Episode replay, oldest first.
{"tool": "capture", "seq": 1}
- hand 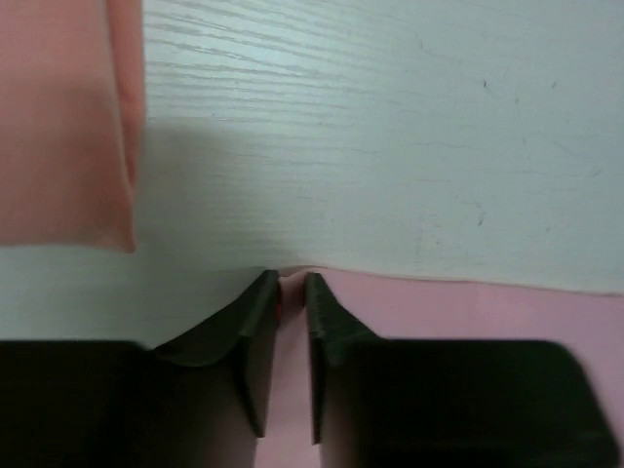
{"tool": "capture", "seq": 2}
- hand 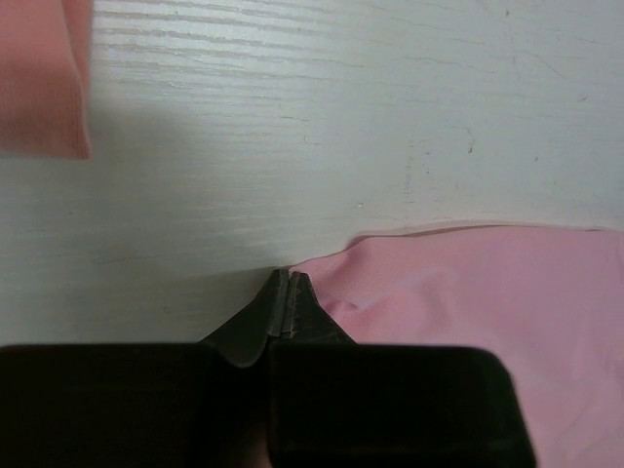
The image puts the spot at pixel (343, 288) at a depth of 16 cm.
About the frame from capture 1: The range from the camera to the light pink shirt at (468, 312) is 19 cm.
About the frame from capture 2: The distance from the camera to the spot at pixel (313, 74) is 13 cm.
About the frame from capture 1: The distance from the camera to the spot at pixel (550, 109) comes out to 17 cm.
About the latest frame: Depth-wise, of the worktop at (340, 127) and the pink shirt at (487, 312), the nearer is the worktop.
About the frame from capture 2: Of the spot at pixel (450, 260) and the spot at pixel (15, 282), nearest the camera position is the spot at pixel (15, 282).
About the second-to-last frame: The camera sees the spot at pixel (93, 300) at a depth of 14 cm.
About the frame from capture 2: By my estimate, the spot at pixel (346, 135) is 14 cm from the camera.
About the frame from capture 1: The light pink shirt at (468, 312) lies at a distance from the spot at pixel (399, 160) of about 9 cm.
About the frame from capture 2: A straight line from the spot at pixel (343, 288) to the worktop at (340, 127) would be 6 cm long.
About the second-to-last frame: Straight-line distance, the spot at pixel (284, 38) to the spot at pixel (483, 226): 12 cm.
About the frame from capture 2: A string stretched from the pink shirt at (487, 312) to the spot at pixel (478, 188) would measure 7 cm.
